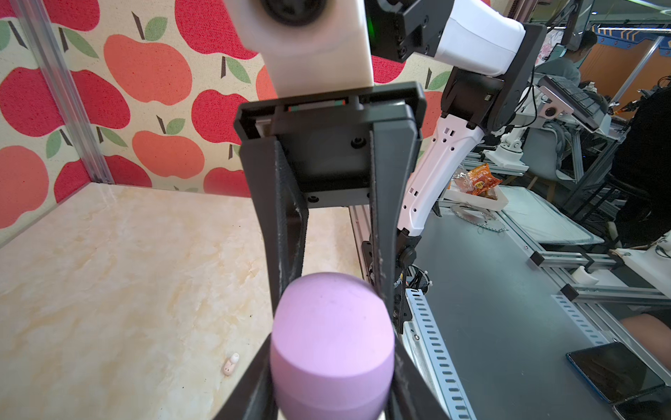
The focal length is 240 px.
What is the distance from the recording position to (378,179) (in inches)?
3.85

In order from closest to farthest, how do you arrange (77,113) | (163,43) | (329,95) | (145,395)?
(329,95)
(145,395)
(163,43)
(77,113)

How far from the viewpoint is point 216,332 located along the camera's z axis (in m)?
0.394

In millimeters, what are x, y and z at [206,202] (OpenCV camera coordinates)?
(-353, -19, 640)

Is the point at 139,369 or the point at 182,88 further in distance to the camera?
the point at 182,88

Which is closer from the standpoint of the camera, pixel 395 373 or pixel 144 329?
pixel 395 373

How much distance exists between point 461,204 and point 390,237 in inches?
34.21

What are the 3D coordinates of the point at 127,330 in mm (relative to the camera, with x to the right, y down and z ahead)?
(-330, 178, 372)

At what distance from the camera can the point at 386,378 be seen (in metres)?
0.068

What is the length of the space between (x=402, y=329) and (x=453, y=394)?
11.1 cm

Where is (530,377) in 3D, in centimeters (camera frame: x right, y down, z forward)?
(34.2, 27.5, 43.0)

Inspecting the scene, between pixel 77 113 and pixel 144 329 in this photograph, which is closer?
pixel 144 329

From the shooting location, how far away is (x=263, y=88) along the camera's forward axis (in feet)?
1.941

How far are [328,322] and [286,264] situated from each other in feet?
0.119

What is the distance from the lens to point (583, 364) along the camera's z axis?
46.2 cm

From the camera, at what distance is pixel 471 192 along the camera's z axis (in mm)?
876

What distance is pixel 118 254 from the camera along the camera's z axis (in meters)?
0.472

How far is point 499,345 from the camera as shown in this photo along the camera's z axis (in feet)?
1.534

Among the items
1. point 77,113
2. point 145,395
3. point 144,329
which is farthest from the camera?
point 77,113

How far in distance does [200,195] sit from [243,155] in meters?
0.643

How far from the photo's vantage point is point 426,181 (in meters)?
0.403

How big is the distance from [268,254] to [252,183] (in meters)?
0.030

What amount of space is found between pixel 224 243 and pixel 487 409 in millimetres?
561
